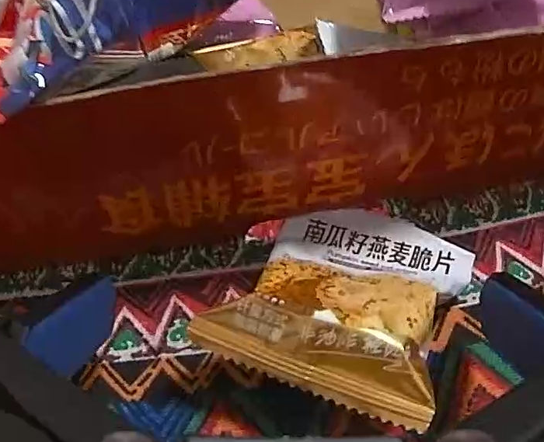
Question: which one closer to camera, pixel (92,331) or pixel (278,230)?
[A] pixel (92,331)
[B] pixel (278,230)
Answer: [A]

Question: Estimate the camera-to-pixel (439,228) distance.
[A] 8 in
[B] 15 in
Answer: [A]

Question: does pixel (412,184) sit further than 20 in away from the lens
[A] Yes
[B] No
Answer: [B]

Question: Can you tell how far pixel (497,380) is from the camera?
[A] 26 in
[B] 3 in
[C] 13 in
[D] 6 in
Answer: [D]

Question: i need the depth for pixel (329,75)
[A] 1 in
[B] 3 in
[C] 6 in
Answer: [C]

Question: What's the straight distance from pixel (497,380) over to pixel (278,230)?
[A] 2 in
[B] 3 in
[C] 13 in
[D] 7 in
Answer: [B]

